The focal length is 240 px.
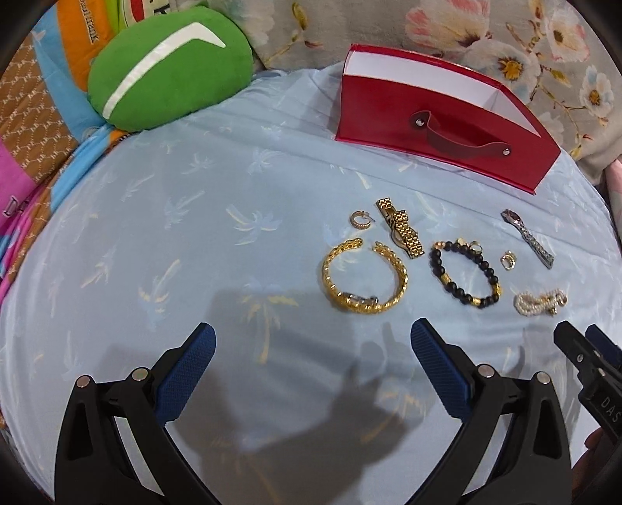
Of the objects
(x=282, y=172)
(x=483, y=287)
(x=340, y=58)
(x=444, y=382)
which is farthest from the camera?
(x=340, y=58)

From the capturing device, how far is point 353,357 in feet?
0.434

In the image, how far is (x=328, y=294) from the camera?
15.6 cm

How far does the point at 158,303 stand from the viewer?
14.8cm

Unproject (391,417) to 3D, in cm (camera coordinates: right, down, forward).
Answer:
(4.7, 9.6, 10.9)

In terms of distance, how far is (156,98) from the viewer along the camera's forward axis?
29.6 centimetres

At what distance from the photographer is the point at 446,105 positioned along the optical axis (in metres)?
0.198

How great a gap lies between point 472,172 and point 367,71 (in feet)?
0.967

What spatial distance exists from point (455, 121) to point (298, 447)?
333mm

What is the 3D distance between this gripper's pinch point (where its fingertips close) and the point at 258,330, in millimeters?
37

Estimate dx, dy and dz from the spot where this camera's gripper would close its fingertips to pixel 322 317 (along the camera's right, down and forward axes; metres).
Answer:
(0.008, 0.006, 0.017)

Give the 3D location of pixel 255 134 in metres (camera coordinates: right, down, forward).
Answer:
(-0.072, -0.155, 0.282)

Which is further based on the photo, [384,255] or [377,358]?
[384,255]

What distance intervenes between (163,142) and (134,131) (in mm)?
135

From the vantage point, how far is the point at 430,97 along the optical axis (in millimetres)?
198

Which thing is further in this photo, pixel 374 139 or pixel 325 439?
pixel 374 139

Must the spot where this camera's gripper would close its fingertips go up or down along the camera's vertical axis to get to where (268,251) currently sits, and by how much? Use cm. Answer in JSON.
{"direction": "up", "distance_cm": 3.5}

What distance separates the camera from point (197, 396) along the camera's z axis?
114mm

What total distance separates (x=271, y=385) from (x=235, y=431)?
3.7cm

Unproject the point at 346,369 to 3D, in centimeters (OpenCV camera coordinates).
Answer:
(2.1, 6.9, 12.8)

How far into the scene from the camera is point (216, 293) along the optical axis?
15.5cm

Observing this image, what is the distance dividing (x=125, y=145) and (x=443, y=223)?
499 mm

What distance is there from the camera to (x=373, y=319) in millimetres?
146

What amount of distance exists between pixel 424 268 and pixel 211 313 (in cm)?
15.7

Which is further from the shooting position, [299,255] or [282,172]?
[282,172]

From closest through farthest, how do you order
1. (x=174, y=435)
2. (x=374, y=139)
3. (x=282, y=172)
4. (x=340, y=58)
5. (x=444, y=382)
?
(x=444, y=382) < (x=174, y=435) < (x=282, y=172) < (x=374, y=139) < (x=340, y=58)

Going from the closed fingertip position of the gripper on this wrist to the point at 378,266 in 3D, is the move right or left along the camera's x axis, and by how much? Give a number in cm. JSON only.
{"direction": "right", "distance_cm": 5.0}
